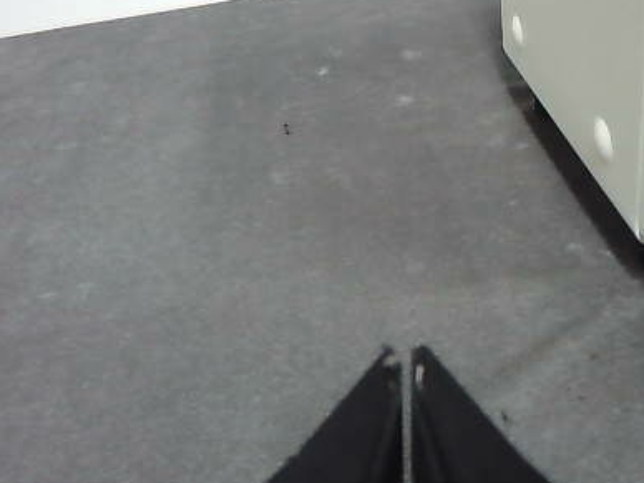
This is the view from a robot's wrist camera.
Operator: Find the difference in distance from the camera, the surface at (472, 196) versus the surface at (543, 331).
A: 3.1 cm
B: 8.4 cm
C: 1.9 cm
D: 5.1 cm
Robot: B
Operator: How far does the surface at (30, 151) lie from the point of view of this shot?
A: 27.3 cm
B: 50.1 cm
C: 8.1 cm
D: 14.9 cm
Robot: B
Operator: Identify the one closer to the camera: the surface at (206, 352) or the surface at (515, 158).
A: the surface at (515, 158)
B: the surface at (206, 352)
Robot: B
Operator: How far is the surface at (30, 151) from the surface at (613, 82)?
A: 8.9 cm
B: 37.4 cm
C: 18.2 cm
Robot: B
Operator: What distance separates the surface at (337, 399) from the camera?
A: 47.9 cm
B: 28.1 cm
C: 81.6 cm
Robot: B
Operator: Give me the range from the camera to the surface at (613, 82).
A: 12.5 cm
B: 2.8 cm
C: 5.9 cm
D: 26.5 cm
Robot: D
